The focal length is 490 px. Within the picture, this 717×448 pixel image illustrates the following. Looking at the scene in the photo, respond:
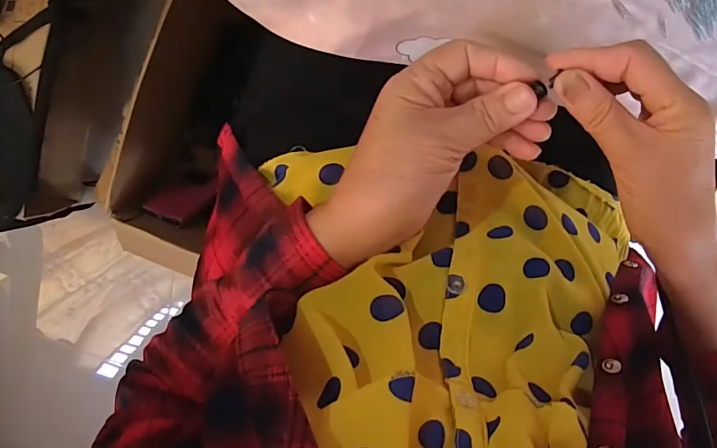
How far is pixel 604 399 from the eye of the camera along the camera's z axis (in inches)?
9.20

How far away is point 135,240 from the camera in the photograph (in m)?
0.675

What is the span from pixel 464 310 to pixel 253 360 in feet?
0.440

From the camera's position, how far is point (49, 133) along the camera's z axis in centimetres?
81.0

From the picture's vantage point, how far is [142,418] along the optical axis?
255mm

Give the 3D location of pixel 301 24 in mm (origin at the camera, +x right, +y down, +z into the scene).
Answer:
(-50, -161, 369)

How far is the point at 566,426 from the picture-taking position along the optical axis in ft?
0.671

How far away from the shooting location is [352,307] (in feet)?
0.877

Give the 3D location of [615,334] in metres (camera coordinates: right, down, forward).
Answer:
(0.171, 0.072, 0.286)

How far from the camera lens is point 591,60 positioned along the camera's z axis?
0.718 ft

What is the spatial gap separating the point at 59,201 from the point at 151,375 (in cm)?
72.9

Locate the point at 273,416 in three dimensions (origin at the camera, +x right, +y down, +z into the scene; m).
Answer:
(-0.037, 0.078, 0.187)

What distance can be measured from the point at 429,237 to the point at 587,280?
123mm

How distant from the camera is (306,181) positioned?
0.365 m

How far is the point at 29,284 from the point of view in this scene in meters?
1.458
